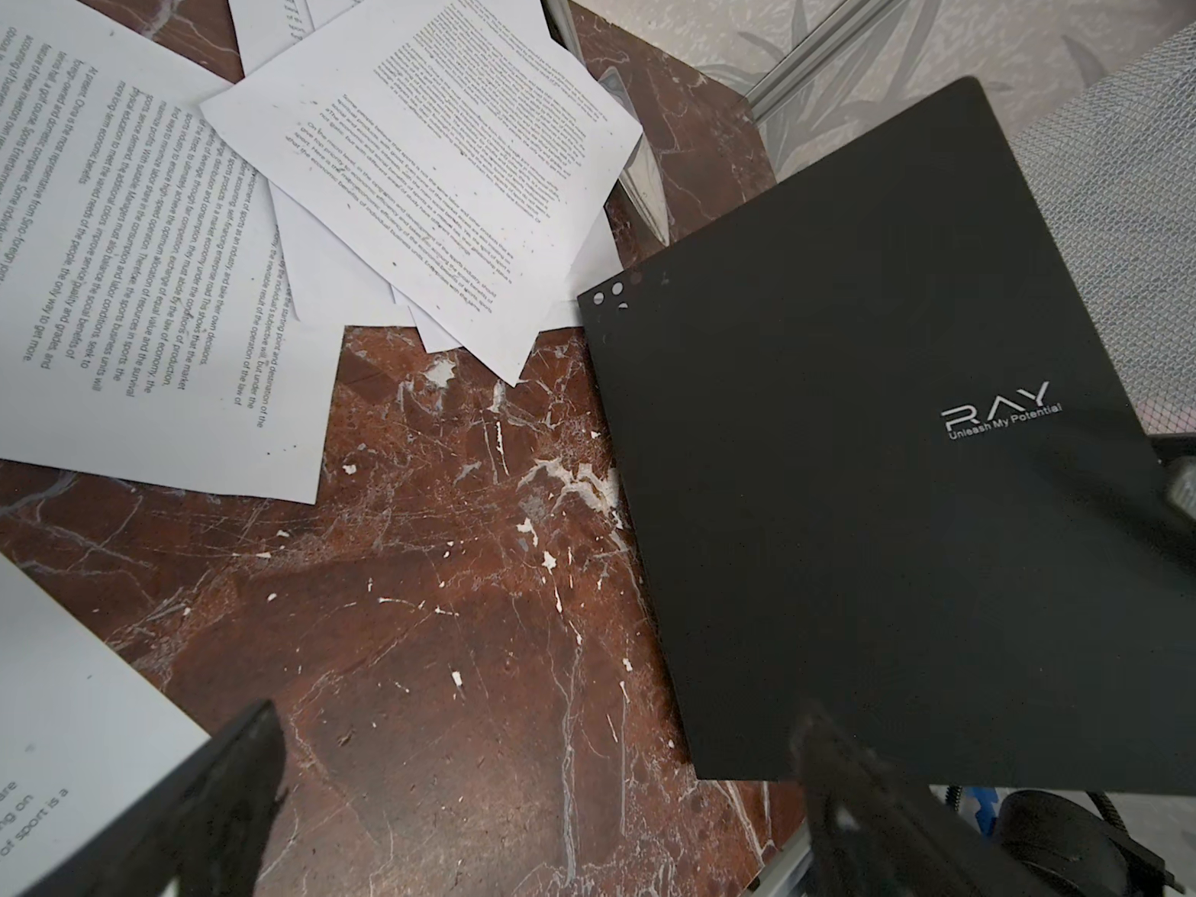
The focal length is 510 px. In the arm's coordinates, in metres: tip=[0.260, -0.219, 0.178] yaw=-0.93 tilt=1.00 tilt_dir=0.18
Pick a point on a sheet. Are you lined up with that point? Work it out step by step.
Sheet: pixel (48, 297)
Where the gripper would land, going straight down: (311, 696)
Error right in the picture: about -0.123 m
Error up in the picture: about 0.140 m
Picture right, in the arm's axes = (cos(yaw), sin(yaw)) = (cos(-0.93), sin(-0.93)) = (0.598, -0.802)
Picture up, in the arm's axes = (-sin(yaw), cos(yaw)) = (0.802, 0.598)
Move = error right * picture right + error up * picture up = -0.123 * (0.598, -0.802) + 0.140 * (0.802, 0.598) = (0.039, 0.182) m
New position = tip + move = (0.260, -0.219) + (0.039, 0.182) = (0.299, -0.037) m
Distance to move = sqrt(0.039^2 + 0.182^2) = 0.186 m
Lined up (within 0.02 m)? 0.186 >= 0.02, so no
